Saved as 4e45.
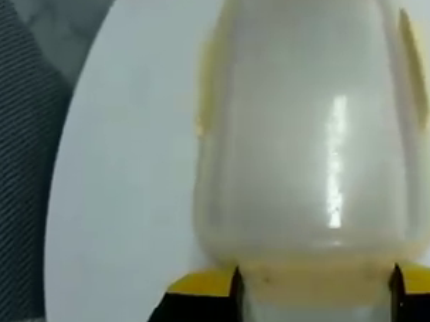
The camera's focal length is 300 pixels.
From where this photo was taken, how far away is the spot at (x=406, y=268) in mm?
90 millimetres
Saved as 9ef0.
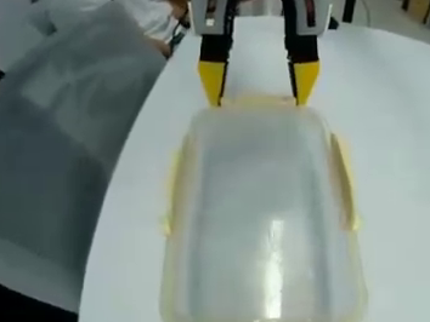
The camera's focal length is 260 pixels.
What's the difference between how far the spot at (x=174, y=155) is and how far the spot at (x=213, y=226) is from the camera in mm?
98 millimetres
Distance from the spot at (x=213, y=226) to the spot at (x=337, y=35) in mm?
523 millimetres
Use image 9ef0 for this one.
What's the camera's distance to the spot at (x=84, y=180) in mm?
288 millimetres
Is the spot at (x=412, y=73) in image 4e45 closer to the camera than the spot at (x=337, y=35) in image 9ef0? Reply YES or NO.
YES
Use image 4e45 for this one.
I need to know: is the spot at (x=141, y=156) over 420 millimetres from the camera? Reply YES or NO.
NO
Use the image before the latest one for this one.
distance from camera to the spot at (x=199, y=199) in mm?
151 millimetres
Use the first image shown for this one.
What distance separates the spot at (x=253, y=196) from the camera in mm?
143 millimetres
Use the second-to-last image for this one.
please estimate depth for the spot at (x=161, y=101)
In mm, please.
177 millimetres
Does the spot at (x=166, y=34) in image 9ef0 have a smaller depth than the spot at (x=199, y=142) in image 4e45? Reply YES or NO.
NO
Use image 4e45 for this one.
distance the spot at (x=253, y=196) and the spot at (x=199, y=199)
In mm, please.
28 millimetres
